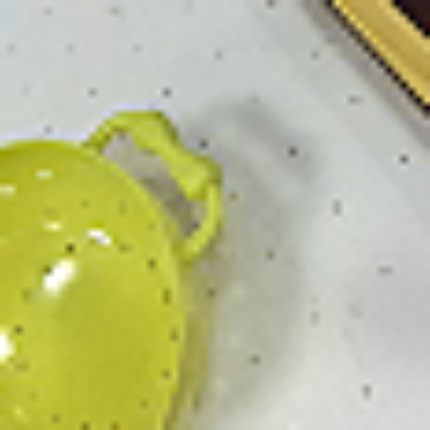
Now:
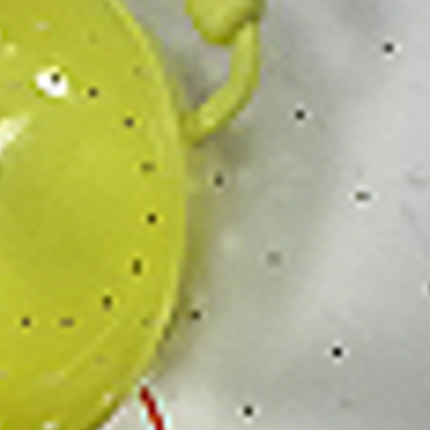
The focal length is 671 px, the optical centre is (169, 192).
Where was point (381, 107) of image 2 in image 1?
[332, 252]
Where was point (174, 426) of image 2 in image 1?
out of view
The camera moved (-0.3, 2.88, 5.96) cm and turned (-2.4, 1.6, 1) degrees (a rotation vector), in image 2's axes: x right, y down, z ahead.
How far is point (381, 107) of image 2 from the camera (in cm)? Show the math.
In image 1: (332, 252)
Lens distortion: small
With the camera's turn undone = (332, 252) rotated by (2.4, -1.6, -1) degrees = (313, 221)
Shift in y = 221 - 107 = 114 px
Pixels from centre = 221 - 192 = 29 px
Depth = (focal length · move down - pixels from centre · move ahead) / shift = (671 · 2.88 - 29 · 5.96) / 114 = (1932.48 - 172.84) / 114 = 1759.64 / 114 = 15.4 cm
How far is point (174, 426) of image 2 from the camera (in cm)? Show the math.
In image 1: out of view, so can't triangulate
Depth ≈ 16.5 cm
